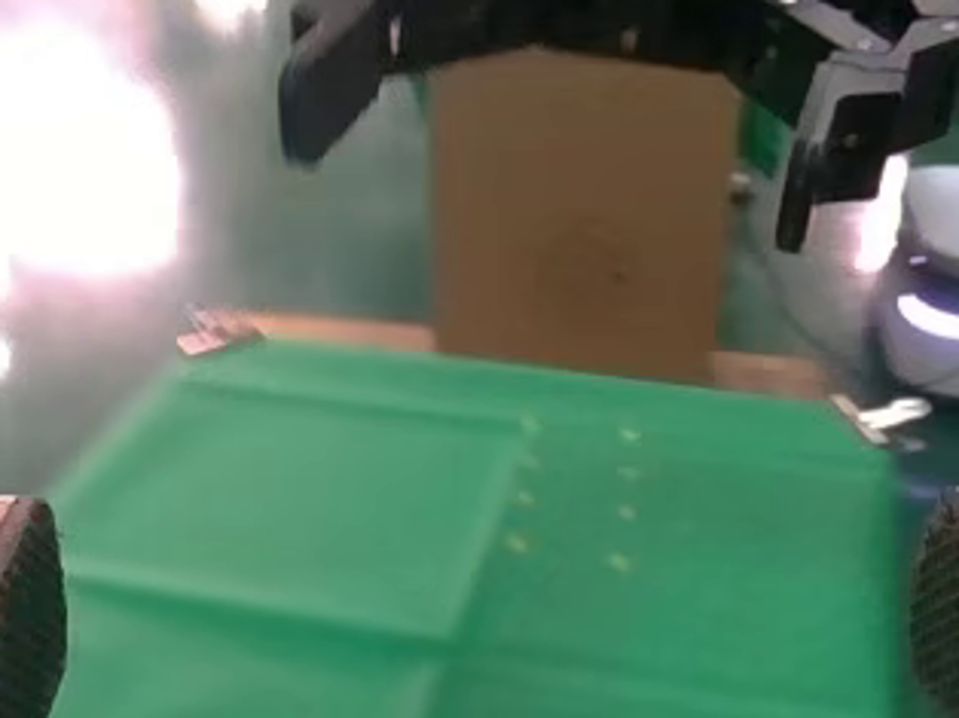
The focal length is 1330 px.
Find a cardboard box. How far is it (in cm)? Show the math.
Pixel: (581, 142)
Edge pixels: (433, 197), (731, 230)
Span in the image = √((731 - 433)² + (230 - 197)²) = 300 px
Real span ≈ 42.0 cm
Depth = focal length × real span / span in the image = 1330 × 42.0 / 300 = 186.2 cm
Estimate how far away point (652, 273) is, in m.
1.904
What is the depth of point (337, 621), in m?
0.878
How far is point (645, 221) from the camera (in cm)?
186.0
